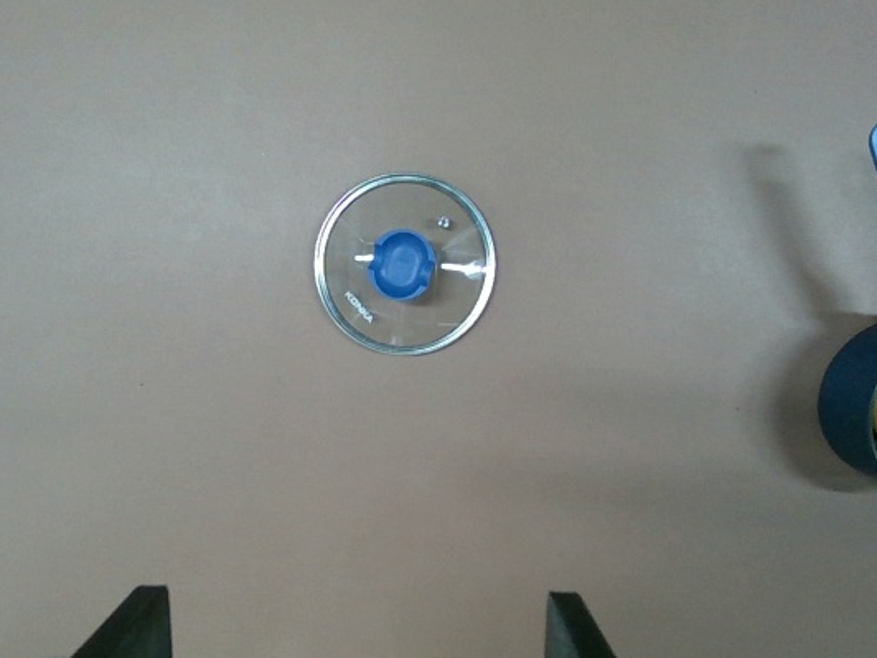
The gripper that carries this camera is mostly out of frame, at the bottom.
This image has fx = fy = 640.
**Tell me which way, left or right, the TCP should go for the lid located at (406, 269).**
right

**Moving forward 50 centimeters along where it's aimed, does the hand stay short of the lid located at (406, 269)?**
no

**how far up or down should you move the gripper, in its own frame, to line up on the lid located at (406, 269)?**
up: 12.9 centimeters

